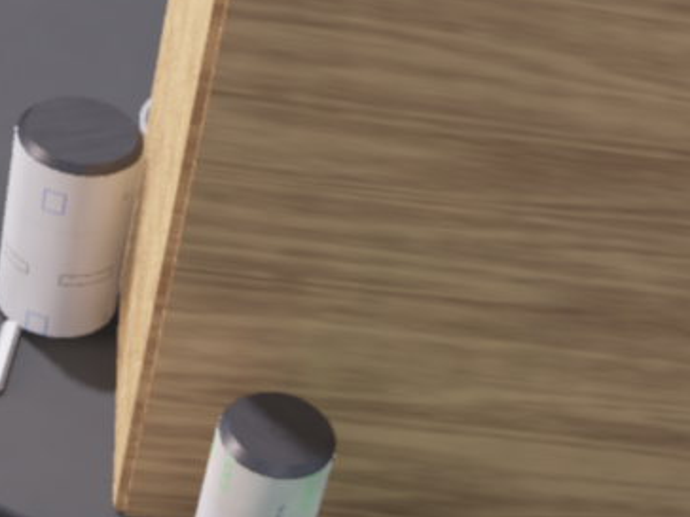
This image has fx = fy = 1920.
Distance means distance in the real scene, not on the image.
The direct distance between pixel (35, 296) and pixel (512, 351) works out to 27.5 cm.
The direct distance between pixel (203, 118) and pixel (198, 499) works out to 23.5 cm.
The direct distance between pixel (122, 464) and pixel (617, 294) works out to 25.8 cm.
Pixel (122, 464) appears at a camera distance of 94.9 cm.
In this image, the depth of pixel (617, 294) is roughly 89.3 cm.
